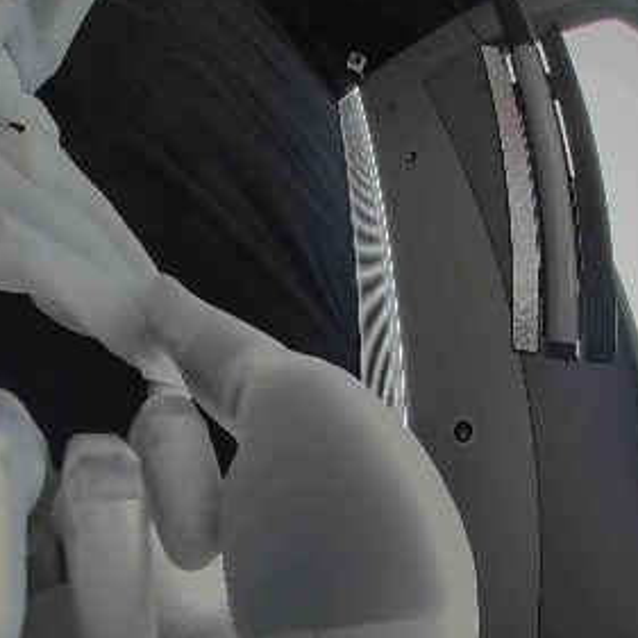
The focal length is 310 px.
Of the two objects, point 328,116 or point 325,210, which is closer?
point 325,210

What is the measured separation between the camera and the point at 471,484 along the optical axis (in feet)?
3.86

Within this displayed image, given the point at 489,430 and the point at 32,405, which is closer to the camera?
the point at 32,405

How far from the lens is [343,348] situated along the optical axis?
1.49 meters

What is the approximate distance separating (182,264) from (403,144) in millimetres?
1818

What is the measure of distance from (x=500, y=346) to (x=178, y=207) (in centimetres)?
136.1

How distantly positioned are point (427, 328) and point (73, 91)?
158.9 cm

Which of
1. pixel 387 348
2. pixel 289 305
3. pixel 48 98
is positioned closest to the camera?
pixel 48 98

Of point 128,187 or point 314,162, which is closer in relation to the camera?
point 128,187

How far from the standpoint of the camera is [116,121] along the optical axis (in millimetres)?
676

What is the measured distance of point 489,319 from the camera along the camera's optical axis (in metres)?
1.39

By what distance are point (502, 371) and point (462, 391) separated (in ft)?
0.66

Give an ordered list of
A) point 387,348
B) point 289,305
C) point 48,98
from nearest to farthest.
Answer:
point 48,98, point 289,305, point 387,348

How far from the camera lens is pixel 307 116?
6.201ft

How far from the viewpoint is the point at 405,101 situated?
7.237ft

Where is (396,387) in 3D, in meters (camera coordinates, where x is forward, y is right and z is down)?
(1.510, 0.387, 0.255)

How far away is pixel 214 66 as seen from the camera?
1.17 meters

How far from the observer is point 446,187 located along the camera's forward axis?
5.772 feet

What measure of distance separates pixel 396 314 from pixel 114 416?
1442mm

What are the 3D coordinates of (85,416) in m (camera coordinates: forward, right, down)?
(0.415, -0.406, 0.124)

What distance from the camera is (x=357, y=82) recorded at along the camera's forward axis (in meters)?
2.63

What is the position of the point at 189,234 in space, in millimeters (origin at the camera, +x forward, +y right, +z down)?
(818, -354, -204)

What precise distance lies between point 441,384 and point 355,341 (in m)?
0.46
